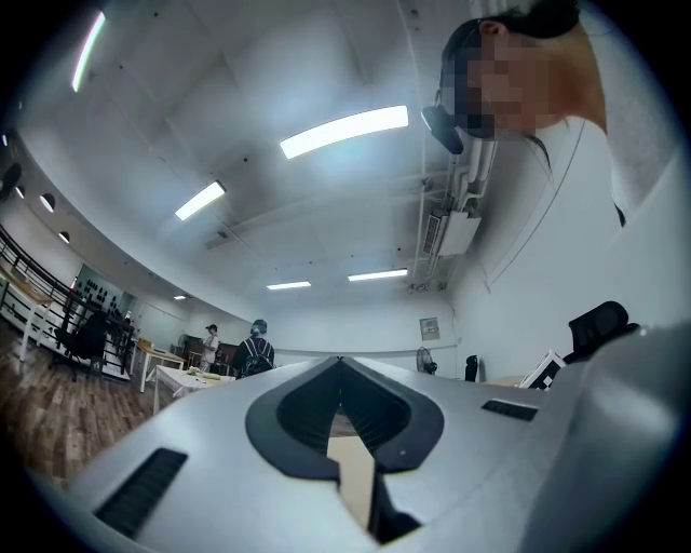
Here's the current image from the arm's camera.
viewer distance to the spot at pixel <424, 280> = 4.34 m
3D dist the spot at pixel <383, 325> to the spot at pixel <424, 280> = 1.73 m
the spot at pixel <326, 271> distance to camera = 4.51 m
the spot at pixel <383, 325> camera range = 4.42 m
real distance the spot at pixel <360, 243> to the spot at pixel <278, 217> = 1.81 m
